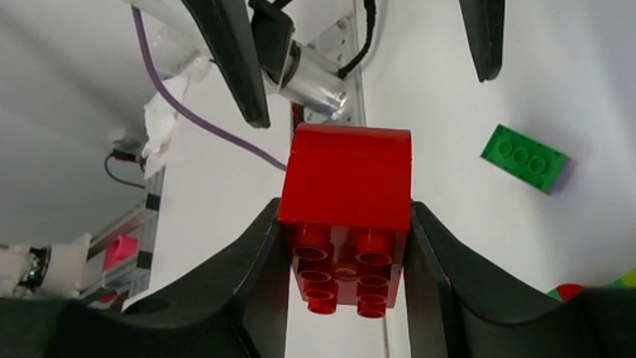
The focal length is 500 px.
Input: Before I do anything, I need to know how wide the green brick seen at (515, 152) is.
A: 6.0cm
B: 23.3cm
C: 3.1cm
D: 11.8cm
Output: C
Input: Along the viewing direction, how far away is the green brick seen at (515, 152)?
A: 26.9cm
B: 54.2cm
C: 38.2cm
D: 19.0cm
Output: C
